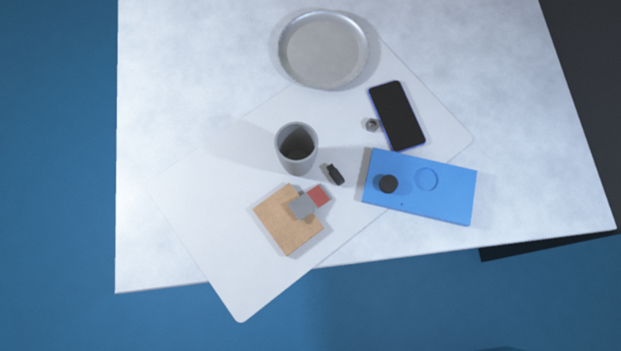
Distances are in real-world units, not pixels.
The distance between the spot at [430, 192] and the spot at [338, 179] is 7.3 inches.
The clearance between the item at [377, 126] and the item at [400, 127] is 0.2 inches.
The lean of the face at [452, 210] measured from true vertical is 90°.
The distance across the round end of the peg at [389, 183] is 1.4 inches.
